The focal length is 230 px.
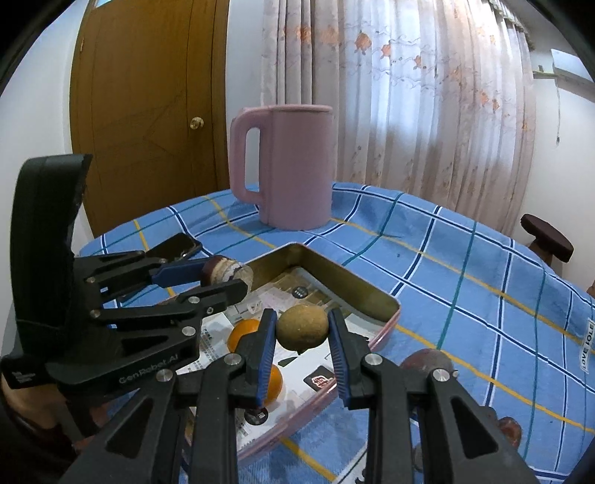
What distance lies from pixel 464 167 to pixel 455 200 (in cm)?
23.7

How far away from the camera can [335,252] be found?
33.2cm

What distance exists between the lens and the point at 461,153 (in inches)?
40.52

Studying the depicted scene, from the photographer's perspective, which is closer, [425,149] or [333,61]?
[333,61]

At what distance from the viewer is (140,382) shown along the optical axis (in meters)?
0.071

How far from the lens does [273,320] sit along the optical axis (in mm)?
109

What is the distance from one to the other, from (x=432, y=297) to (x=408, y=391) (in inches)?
9.19

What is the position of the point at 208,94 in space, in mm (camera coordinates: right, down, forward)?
(-400, -703, 751)

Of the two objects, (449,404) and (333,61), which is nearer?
(449,404)

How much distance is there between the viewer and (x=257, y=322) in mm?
188

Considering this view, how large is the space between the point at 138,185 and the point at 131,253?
94.3cm

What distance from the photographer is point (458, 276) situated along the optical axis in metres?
0.282

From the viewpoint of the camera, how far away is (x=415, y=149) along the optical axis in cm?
101.4

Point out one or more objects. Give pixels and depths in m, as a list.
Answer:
- brown round fruit (302, 328): 0.105 m
- open tin (375, 294): 0.208 m

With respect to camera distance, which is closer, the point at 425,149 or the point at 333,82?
the point at 333,82

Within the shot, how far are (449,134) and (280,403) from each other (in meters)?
1.443

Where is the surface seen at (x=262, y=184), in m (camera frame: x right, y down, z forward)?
(-0.064, -0.124, 0.377)

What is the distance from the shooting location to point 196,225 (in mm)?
386
